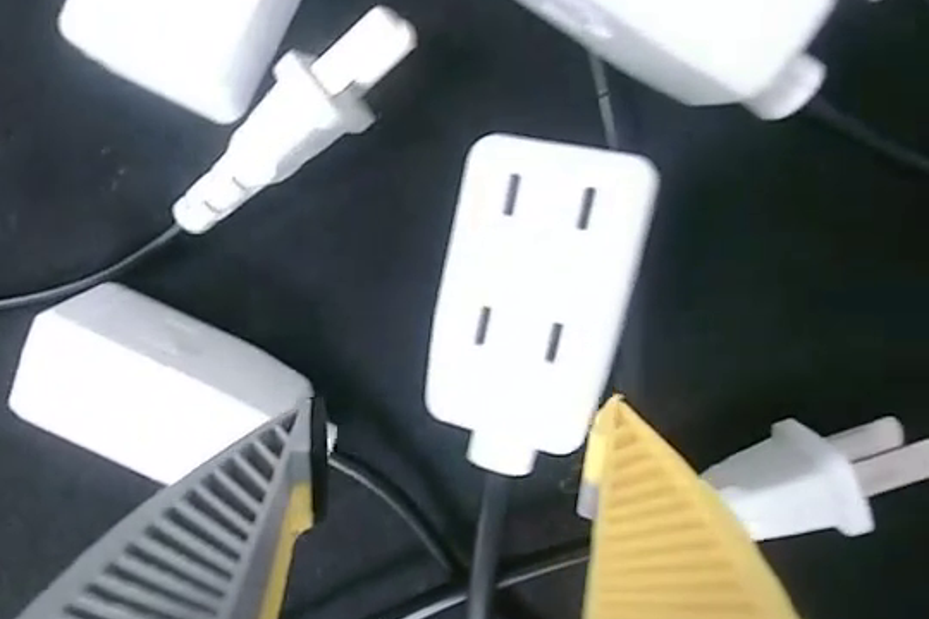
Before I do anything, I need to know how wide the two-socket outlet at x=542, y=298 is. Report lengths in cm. roughly 3 centimeters
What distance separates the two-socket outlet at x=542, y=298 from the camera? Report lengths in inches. roughly 5 inches
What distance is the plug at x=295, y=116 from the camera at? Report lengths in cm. roughly 13 centimeters
